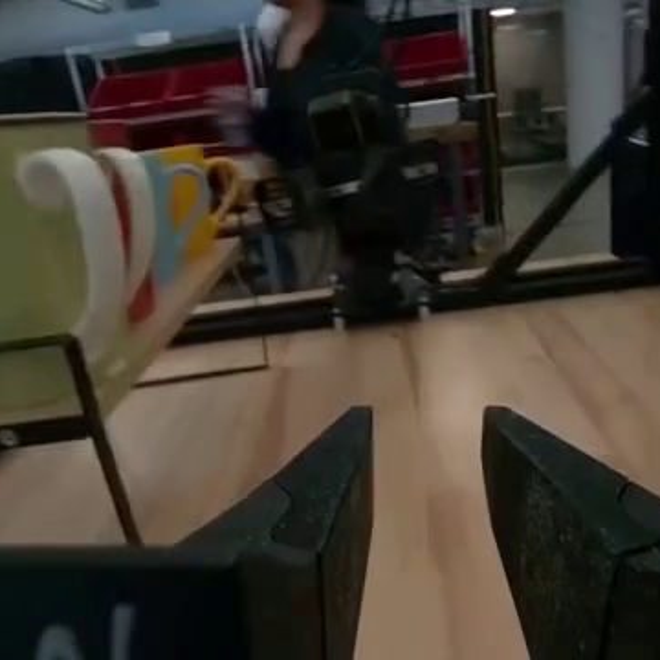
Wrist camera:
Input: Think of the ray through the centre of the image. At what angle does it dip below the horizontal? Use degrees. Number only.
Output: 20
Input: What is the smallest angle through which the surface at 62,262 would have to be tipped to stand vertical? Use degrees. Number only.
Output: 2
